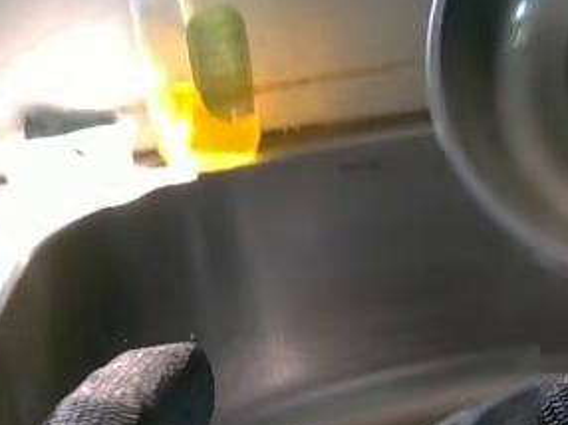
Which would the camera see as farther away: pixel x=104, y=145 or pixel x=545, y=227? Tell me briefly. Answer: Probably pixel x=104, y=145.
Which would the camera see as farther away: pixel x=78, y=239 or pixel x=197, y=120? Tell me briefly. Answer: Probably pixel x=197, y=120.
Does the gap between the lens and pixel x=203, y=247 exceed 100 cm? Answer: no
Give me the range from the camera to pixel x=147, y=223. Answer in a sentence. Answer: I'd say 50.0 cm.
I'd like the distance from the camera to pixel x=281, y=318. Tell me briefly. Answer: Roughly 54.2 cm from the viewpoint.
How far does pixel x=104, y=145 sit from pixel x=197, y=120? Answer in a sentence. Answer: They're about 6.1 cm apart.
